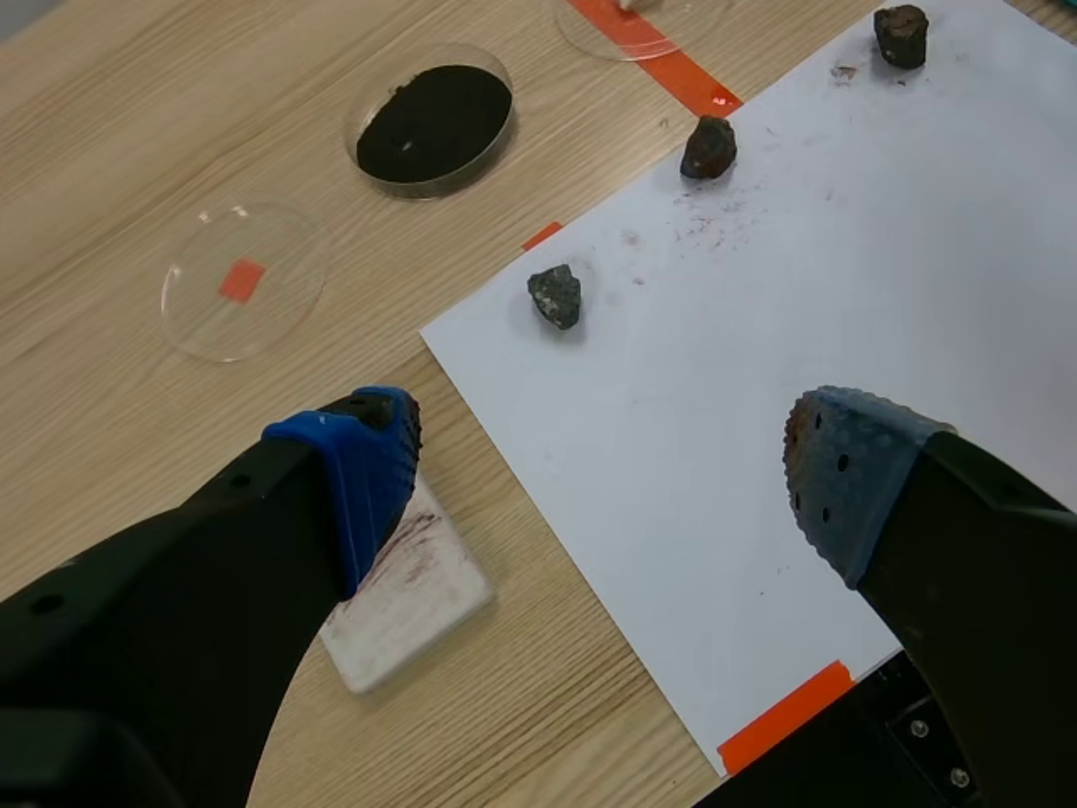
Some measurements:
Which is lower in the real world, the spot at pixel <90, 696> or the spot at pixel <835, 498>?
The spot at pixel <835, 498>.
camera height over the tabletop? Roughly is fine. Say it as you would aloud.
Twenty-five centimetres.
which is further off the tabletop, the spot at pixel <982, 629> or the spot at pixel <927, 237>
The spot at pixel <982, 629>.
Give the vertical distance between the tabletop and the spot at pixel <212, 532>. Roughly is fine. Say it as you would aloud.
Eighteen centimetres.
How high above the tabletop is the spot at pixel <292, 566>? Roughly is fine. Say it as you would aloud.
Seventeen centimetres.
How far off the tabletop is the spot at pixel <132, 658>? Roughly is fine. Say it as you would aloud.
Nineteen centimetres.
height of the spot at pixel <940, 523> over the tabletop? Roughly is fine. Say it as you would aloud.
Fifteen centimetres.
